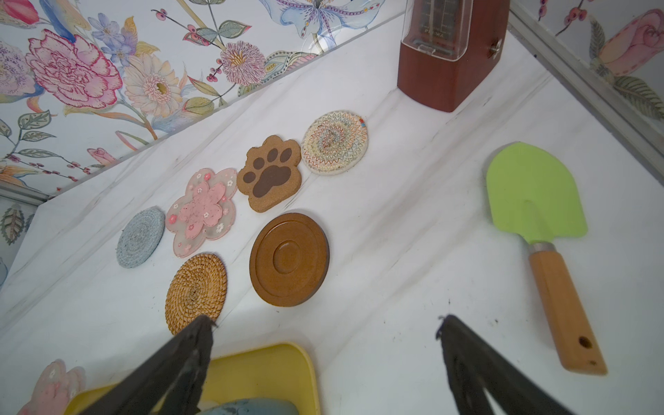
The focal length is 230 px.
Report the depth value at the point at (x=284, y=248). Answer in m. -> Approximately 0.303 m.
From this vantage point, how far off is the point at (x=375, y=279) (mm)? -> It's about 255 mm away.
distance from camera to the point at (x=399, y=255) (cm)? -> The camera is 25.5 cm from the point at (x=399, y=255).
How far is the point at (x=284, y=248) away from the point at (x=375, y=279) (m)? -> Approximately 0.120 m.
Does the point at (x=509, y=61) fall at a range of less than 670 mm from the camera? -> yes
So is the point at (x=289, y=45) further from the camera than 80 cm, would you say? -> no
